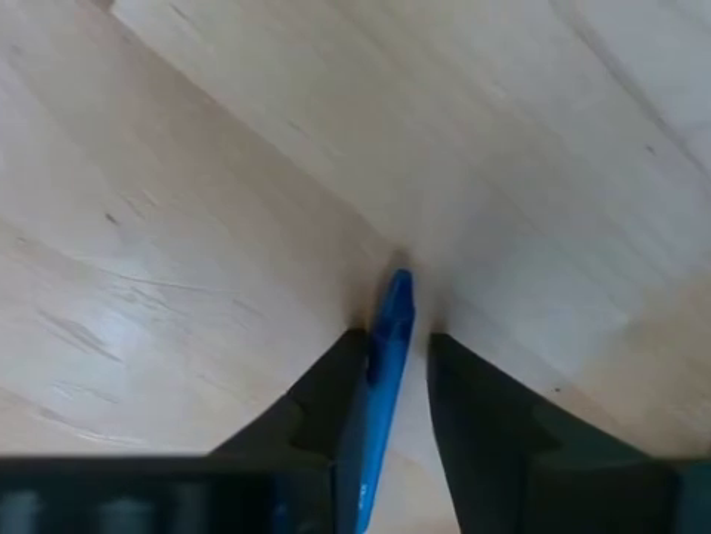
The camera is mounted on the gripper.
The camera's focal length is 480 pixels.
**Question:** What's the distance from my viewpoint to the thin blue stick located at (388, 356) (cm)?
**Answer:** 9.6 centimetres

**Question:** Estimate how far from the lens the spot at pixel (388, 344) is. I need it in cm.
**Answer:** 9.4 centimetres

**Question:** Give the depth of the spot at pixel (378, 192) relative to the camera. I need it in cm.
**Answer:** 8.3 centimetres

